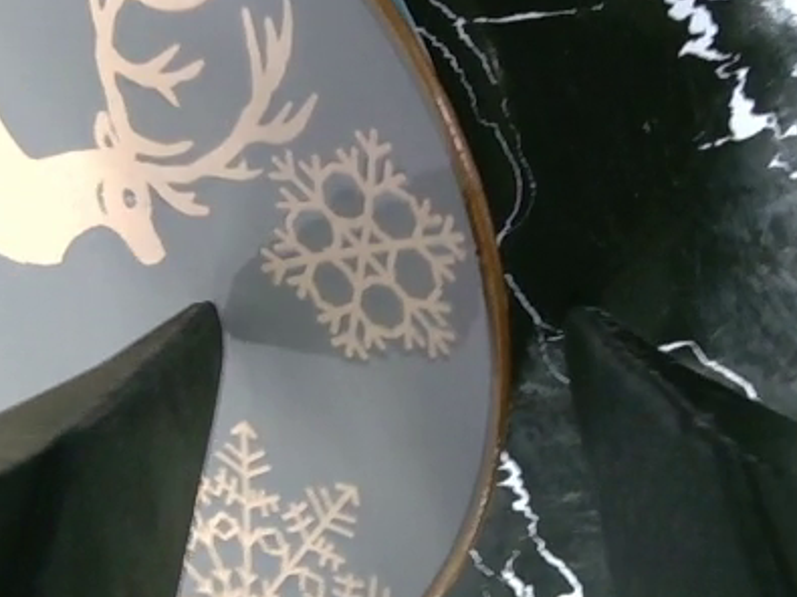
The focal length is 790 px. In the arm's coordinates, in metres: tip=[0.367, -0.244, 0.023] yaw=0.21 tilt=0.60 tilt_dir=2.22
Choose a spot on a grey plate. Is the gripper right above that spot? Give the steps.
Grey plate: at (95, 77)
Going straight down, the gripper lands at: (400, 329)
Offset right in the image ≈ -0.059 m
Offset up in the image ≈ 0.045 m
Image right, in the arm's axes = (cos(yaw), sin(yaw)) = (cos(0.21), sin(0.21)) = (0.978, 0.208)
Image up, in the arm's axes = (-sin(yaw), cos(yaw)) = (-0.208, 0.978)
Move = offset right × image right + offset up × image up = -0.059 × (0.978, 0.208) + 0.045 × (-0.208, 0.978) = (-0.067, 0.032) m
Goal = tip + move = (0.367, -0.244) + (-0.067, 0.032) = (0.300, -0.212) m
Length of the move = √((-0.067)² + 0.032²) = 0.074 m
Lined up (within 0.02 m)? 0.074 ≥ 0.02, so no
